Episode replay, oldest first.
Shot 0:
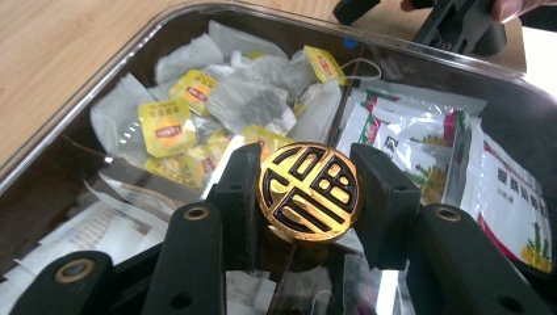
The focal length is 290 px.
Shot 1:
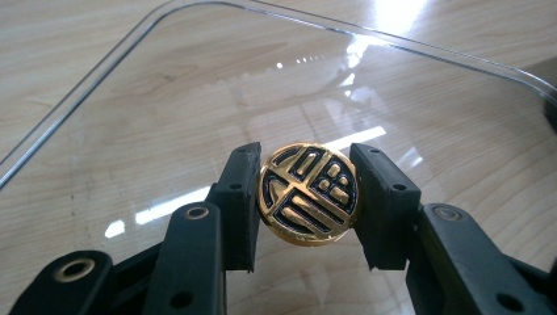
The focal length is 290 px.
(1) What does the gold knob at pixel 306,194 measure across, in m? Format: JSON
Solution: {"value_m": 0.032}
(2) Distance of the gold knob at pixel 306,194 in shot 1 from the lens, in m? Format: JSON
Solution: {"value_m": 0.091}
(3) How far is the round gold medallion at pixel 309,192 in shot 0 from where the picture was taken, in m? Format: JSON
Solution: {"value_m": 0.091}
